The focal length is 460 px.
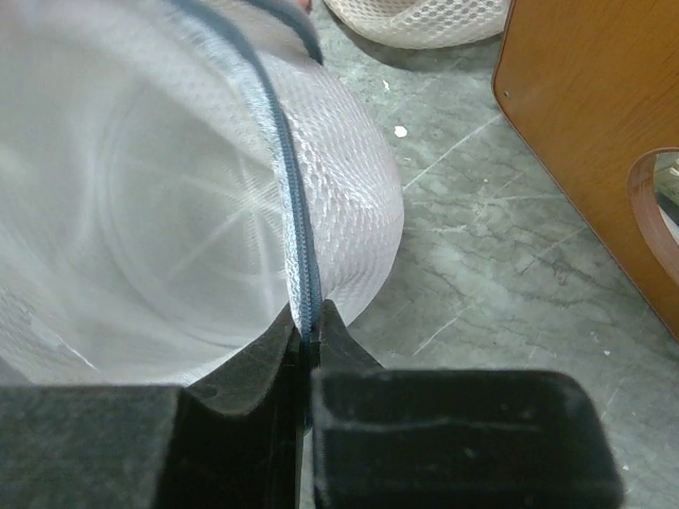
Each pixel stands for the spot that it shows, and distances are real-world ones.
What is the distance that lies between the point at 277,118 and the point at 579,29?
0.331 feet

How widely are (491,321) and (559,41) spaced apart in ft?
0.46

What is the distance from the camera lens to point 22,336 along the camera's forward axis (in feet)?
0.58

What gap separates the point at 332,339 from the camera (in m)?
0.10

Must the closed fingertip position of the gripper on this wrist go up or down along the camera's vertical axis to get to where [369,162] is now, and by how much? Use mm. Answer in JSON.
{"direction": "up", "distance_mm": 51}

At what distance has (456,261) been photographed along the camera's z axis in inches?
10.01

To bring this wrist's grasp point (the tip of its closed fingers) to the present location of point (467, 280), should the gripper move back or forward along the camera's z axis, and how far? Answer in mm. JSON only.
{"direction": "forward", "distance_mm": 103}

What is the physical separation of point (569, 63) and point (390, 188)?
0.253 ft

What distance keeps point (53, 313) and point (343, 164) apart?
13.5 centimetres

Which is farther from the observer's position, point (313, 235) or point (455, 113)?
point (455, 113)

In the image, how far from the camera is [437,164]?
261mm

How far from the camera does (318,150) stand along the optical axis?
0.494ft

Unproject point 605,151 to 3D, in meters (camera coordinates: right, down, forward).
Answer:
(0.103, -0.040, 0.180)

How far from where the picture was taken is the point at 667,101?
0.432ft

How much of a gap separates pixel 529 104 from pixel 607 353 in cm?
13.1

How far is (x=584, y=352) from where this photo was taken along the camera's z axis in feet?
0.78

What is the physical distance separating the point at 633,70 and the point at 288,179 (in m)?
0.11

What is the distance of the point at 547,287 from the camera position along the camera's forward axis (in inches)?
9.58

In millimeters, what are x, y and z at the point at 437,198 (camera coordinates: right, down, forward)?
(55, -31, 259)

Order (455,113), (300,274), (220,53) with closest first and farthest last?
1. (300,274)
2. (220,53)
3. (455,113)

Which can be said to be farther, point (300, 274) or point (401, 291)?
point (401, 291)

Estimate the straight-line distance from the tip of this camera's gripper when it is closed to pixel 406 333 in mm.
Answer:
120

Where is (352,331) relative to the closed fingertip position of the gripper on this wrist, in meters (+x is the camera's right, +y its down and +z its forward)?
(0.016, 0.026, 0.114)

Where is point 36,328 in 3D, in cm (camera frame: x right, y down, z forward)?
(-12.2, 3.0, 18.1)

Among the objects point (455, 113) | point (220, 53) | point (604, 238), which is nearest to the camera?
point (220, 53)

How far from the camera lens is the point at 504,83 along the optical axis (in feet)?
0.75
